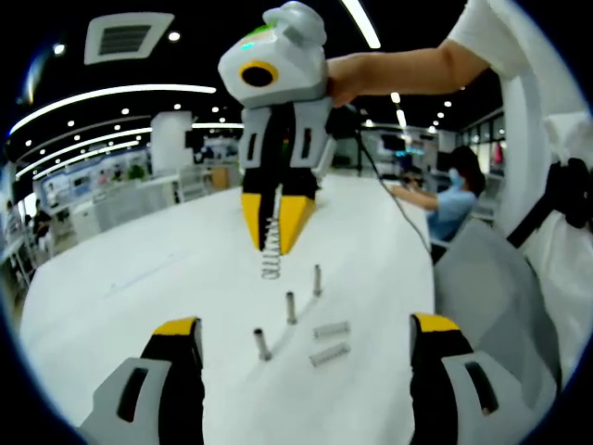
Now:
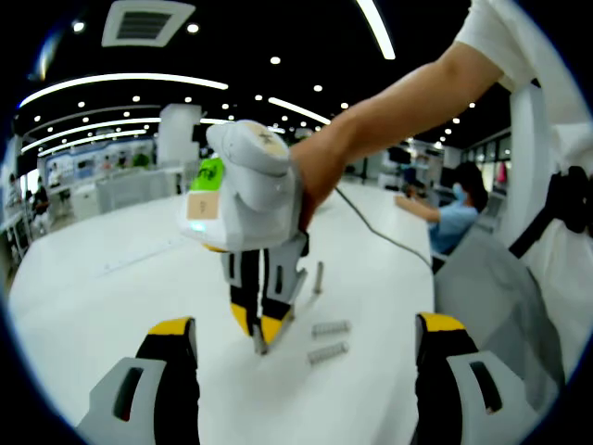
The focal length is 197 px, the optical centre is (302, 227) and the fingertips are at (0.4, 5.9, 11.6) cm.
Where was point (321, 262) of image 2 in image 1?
[318, 265]
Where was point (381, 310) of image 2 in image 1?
[380, 307]
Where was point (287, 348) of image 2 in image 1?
[290, 352]
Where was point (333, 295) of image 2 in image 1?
[333, 295]
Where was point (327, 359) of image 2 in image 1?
[328, 361]
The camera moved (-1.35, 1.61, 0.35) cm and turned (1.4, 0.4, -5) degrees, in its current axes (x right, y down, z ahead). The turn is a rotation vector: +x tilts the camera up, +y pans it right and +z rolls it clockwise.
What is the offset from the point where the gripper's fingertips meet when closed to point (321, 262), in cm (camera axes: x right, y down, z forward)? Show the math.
In image 1: (318, 265)
Lens distortion: small
Corrected for the turn = (318, 265) rotated by (-1.4, -0.4, 5) degrees = (313, 271)
Parallax in y = 271 − 262 = 9 px, too small to triangulate
Estimated depth ≈ 31.5 cm
Right of the camera ≈ 3.0 cm
Down from the camera ≈ 5.8 cm
From the fingertips = (right, down, depth) − fingertips = (3.0, 5.8, 31.5) − (0.4, 5.9, 11.6) = (2.6, -0.1, 19.9) cm
Between the fingers? no
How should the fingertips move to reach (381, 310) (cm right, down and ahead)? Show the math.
In image 1: (380, 307)
Lens distortion: too large to triangulate
Estimated depth ≈ 28.9 cm
Right of the camera ≈ 13.1 cm
Down from the camera ≈ 13.8 cm
From the fingertips = (right, down, depth) − fingertips = (13.1, 13.8, 28.9) − (0.4, 5.9, 11.6) = (12.7, 7.9, 17.3) cm
Between the fingers? no
